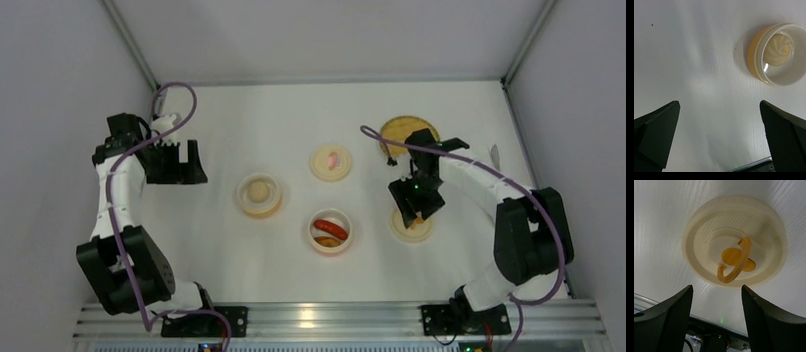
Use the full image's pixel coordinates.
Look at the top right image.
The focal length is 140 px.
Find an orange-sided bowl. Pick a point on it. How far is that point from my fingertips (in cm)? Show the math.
Where the fingertips would meet: pixel (718, 104), depth ≈ 14.9 cm
Orange-sided bowl: pixel (802, 53), depth ≈ 26.6 cm
Ahead = object depth − fingertip depth = 26.6 − 14.9 = 11.7 cm
Right of the fingertips ≈ 16.3 cm
Down from the fingertips ≈ -8.1 cm
Distance = √(ahead² + right² + down²) = √(11.7² + 16.3² + (-8.1)²) = 21.6 cm
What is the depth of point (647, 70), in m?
0.246
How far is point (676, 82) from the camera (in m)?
0.264
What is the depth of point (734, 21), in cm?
25.7
